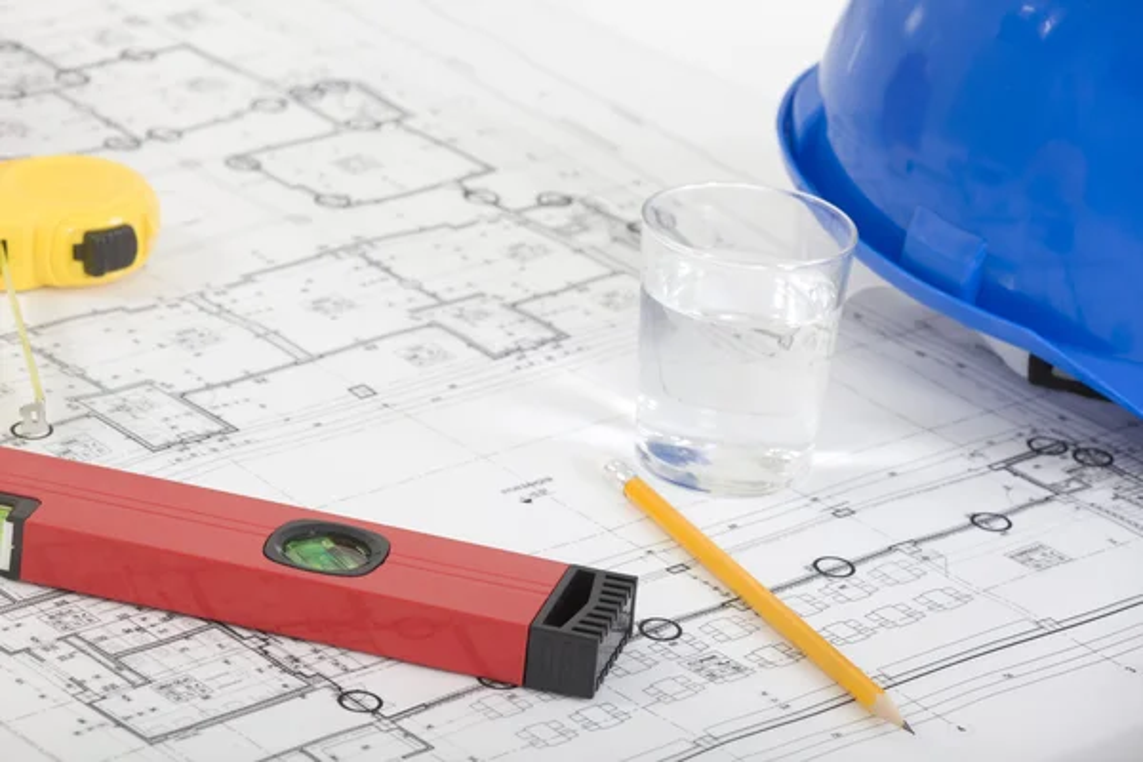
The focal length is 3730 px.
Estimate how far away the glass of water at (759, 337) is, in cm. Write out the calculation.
Opposite edges: (746, 184), (746, 494)
Physical span parallel to the image plane ≈ 11.0 cm
Span in the image = 494 - 184 = 310 px
Distance = focal length * physical span / span in the image = 3730 * 11.0 / 310 = 132.4 cm
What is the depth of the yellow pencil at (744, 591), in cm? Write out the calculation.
Opposite edges: (605, 464), (910, 730)
Physical span parallel to the image plane ≈ 13.6 cm
Span in the image = sqrt((910 - 605)^2 + (730 - 464)^2) = 405 px
Distance = focal length * physical span / span in the image = 3730 * 13.6 / 405 = 125.3 cm
